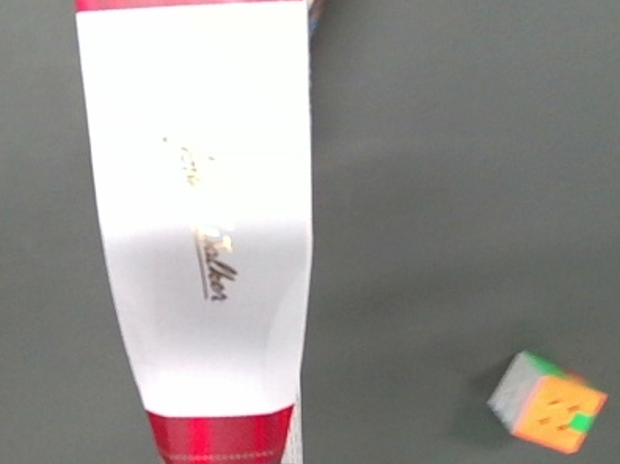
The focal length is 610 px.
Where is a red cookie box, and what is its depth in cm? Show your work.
Pixel: (204, 223)
Endpoints: (110, 286), (308, 282)
Size in the image = sqrt((308 - 110)^2 + (286 - 282)^2) = 198 px
True size ≈ 3.8 cm
Distance from the camera = focal length * true size / size in the image = 610 * 3.8 / 198 = 11.7 cm
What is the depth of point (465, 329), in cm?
52.9
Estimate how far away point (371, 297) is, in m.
0.518
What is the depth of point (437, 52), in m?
0.468
